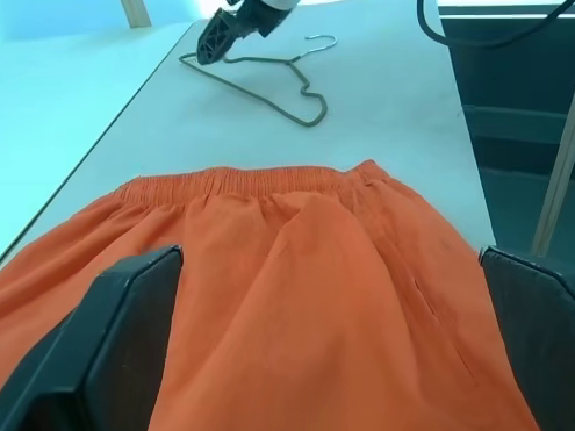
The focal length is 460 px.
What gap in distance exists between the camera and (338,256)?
288mm

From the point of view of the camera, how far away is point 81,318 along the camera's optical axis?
0.223ft

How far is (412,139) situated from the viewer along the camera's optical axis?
1.353 feet

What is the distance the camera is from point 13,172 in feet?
1.610

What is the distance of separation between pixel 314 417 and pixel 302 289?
8.0cm

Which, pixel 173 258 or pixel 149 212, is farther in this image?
pixel 149 212

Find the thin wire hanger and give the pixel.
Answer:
[267,69]

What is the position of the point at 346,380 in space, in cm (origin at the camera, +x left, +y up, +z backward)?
(-3.0, -8.3, -22.6)

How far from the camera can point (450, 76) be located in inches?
19.37

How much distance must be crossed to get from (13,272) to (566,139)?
2.913ft

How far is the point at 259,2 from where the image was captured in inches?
18.35

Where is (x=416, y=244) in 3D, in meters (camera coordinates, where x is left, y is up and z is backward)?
(-0.081, -0.018, -0.285)

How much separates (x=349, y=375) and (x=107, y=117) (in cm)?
44.9

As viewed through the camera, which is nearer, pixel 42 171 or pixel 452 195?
pixel 452 195

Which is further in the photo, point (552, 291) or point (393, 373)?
point (393, 373)

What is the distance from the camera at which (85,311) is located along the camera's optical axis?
7.0cm

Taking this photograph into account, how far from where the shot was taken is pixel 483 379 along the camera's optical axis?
8.33 inches

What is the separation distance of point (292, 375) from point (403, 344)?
2.32 inches
